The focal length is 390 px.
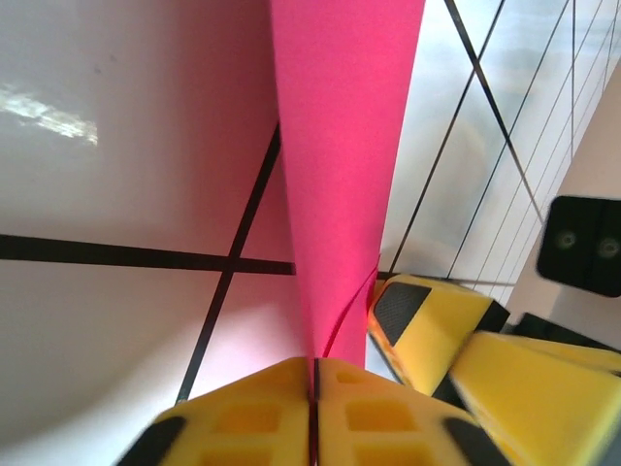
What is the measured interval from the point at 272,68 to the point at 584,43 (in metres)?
0.362

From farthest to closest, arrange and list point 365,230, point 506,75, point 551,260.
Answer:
point 506,75 > point 551,260 > point 365,230

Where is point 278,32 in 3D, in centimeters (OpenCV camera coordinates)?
(-0.6, -4.2, 7.9)

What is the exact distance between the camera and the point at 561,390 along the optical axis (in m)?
0.098

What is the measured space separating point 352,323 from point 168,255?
8.5 centimetres

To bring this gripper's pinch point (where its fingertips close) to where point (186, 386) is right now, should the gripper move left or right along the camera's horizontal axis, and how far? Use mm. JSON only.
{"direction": "left", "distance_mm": 33}

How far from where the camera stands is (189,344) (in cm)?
9.4

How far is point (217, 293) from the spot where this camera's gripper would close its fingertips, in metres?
0.031

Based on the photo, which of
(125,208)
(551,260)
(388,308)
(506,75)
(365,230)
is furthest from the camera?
(506,75)

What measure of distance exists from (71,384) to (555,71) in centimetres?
34.2

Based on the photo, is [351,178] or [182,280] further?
[351,178]

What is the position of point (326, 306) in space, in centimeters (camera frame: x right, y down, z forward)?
(0.6, 2.3, 12.4)

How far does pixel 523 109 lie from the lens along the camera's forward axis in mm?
251

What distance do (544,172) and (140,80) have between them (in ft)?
1.472

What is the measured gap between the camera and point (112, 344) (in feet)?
0.253

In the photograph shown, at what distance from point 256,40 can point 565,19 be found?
26.8 cm

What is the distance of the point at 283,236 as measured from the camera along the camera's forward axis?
107mm

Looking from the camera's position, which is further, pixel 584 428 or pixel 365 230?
pixel 365 230

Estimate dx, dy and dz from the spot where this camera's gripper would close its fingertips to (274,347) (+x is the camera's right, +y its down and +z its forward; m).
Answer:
(-0.013, 0.002, 0.031)

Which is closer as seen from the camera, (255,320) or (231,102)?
(231,102)

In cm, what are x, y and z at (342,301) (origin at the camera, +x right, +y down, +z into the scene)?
(1.1, 2.2, 13.1)

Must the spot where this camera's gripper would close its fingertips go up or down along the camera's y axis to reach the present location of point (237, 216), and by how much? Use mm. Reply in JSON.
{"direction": "up", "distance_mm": 39}

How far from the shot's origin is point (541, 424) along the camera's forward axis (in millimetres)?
98

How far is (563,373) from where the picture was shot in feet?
0.326

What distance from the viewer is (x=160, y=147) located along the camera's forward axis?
0.229ft

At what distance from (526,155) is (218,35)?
0.306m

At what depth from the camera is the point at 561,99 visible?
335 mm
